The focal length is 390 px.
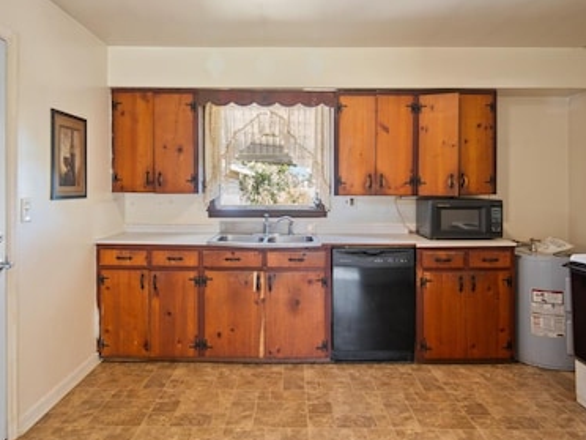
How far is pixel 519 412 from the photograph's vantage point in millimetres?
2544

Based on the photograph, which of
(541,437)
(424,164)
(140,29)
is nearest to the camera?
(541,437)

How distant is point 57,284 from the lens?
2600 millimetres

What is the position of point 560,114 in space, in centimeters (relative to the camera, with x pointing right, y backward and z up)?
(250, -363, 100)

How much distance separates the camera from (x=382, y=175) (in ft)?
10.9

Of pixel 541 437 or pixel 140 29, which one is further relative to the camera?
pixel 140 29

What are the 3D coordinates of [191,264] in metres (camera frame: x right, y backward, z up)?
(-0.81, -3.13, -0.34)

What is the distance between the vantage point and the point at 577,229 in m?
3.59

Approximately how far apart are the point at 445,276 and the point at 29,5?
335cm

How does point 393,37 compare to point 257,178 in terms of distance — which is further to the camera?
point 257,178

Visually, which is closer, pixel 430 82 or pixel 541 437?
pixel 541 437

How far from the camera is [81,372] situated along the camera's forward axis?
2.90 m

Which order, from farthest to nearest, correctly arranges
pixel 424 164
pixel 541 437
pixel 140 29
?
pixel 424 164 → pixel 140 29 → pixel 541 437

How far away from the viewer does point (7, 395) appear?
2165 millimetres

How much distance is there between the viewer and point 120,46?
319 cm

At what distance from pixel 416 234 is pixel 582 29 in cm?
197

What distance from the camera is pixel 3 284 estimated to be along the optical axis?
82.1 inches

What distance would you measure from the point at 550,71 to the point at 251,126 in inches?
102

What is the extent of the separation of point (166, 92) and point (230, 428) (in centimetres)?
258

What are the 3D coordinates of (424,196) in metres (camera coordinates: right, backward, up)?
(1.13, -3.38, 0.22)

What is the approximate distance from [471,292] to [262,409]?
183 cm

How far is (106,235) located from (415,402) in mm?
2666

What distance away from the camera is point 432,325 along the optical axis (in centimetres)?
317
